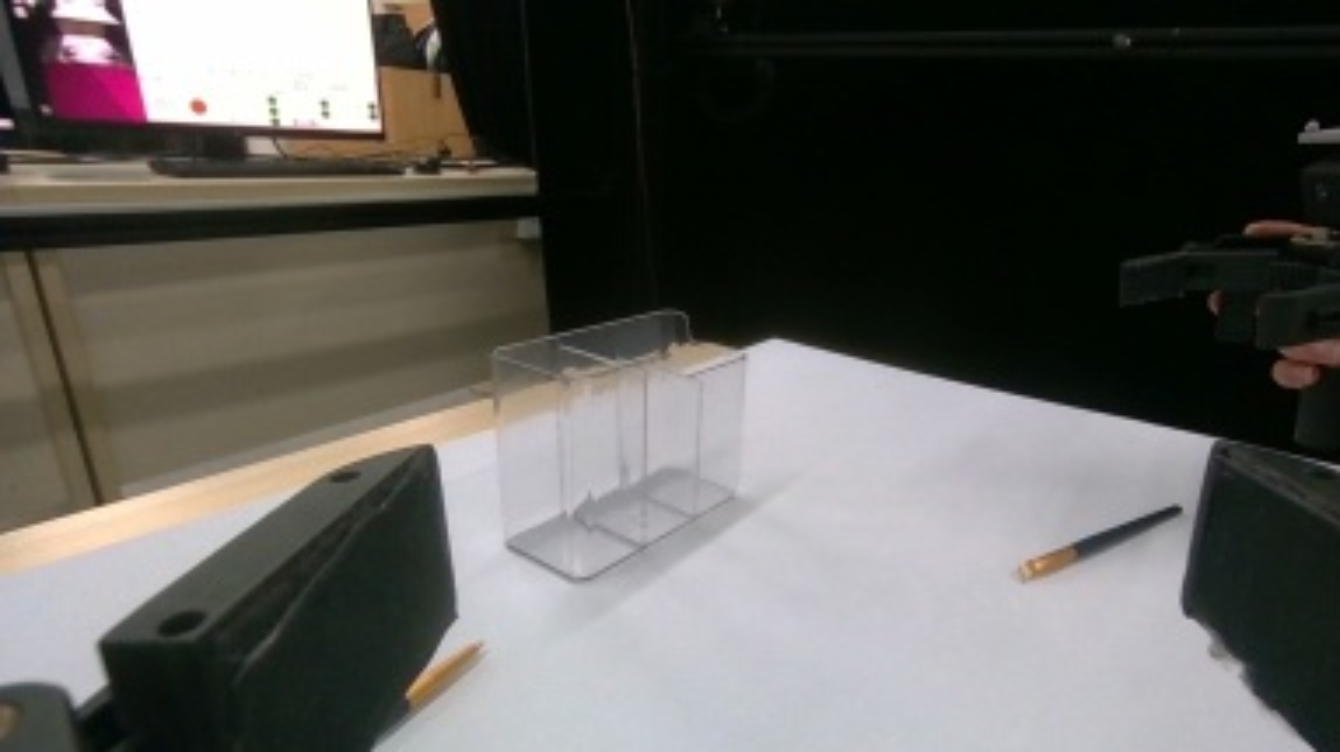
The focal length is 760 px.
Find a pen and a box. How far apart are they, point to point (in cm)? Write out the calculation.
Pen: pixel (1047, 564), depth ≈ 38.1 cm
Box: pixel (621, 393), depth ≈ 33.8 cm
Difference in the image plane ≈ 22.4 cm
Depth difference = 38.1 - 33.8 = 4.3 cm
Total distance = √(difference in the image plane² + depth difference²) = √(22.4² + 4.3²) = 22.8 cm
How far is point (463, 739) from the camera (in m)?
0.260
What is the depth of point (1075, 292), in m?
0.945
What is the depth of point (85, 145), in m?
1.478
